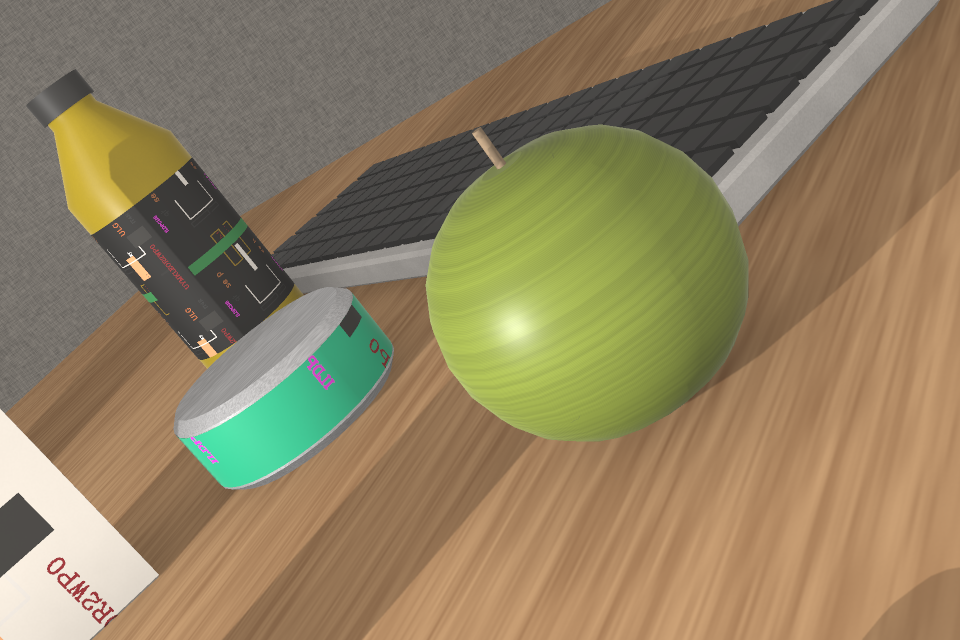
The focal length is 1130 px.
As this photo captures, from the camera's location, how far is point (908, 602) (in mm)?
179

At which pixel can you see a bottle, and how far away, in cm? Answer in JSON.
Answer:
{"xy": [162, 220], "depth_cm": 54.8}

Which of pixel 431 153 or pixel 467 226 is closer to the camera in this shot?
pixel 467 226

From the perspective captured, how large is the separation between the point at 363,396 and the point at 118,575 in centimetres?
10.5

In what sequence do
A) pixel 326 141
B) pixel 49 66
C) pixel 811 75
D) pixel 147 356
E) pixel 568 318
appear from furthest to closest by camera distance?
pixel 326 141 > pixel 49 66 > pixel 147 356 > pixel 811 75 > pixel 568 318

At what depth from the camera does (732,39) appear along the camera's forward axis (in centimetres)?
44.8

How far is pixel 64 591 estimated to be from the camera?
0.389 metres

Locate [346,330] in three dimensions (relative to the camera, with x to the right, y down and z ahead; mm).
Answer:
(-48, 4, 411)

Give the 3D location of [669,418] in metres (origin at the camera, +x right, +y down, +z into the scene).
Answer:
(0.046, 0.024, 0.272)

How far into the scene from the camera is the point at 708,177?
26.2cm

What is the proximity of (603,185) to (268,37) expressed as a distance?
3.469 meters

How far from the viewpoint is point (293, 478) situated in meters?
0.401

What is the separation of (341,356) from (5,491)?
0.397 feet

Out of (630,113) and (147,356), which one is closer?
(630,113)

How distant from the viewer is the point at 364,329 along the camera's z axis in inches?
16.58

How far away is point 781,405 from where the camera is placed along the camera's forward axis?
0.247 m

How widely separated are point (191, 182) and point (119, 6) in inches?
122.95

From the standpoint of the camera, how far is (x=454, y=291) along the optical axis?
252mm
